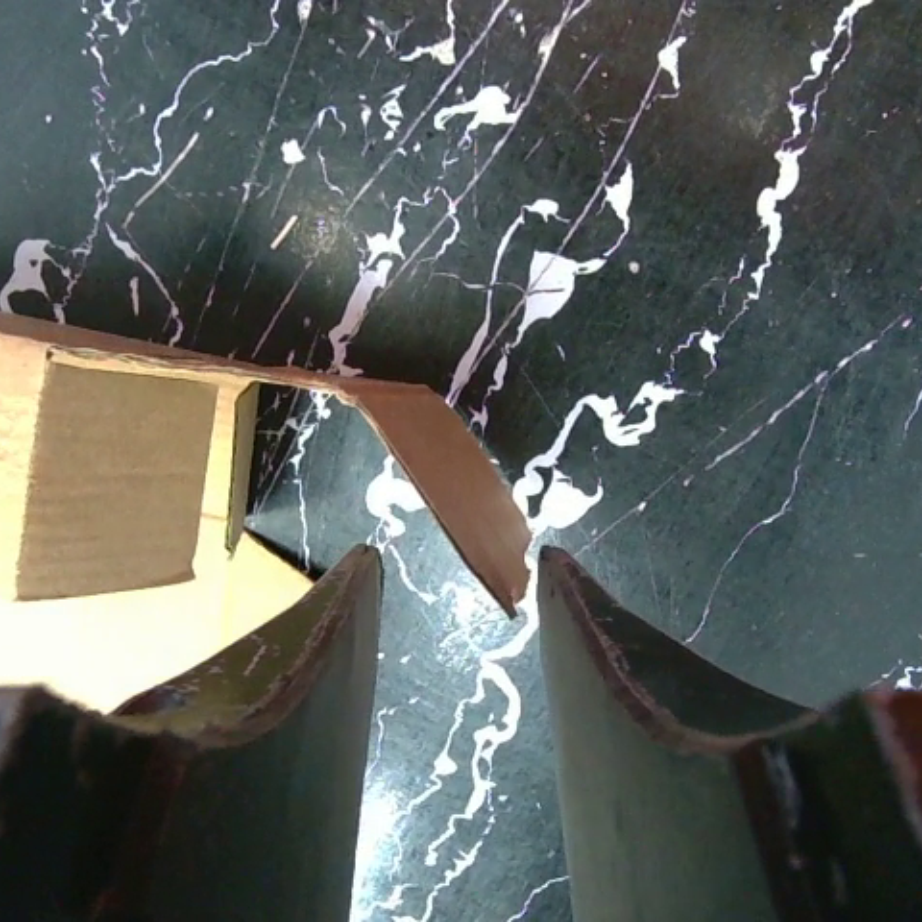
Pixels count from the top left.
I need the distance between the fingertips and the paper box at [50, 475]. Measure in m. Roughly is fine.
Approximately 0.08 m.
